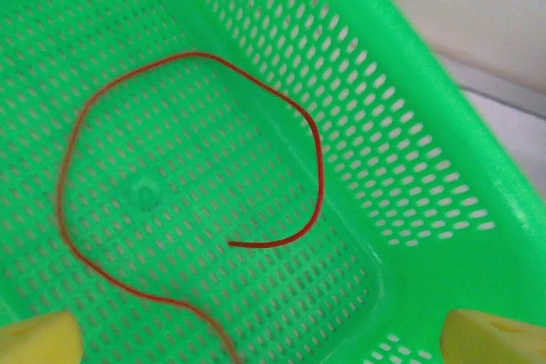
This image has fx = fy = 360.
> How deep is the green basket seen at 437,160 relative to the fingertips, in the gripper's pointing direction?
Estimated 9.4 centimeters.
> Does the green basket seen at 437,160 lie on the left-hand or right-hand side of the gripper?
Easy: right.
